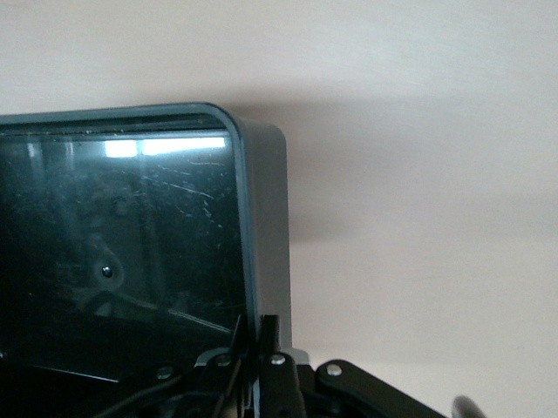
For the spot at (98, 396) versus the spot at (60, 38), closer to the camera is the spot at (98, 396).
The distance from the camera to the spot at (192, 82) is 26.5 cm.
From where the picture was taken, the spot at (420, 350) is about 32.9 cm away.
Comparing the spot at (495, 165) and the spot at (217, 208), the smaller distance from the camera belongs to the spot at (217, 208).
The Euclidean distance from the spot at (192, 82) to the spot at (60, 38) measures 11.0 cm.
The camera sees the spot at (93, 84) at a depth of 27.4 cm.
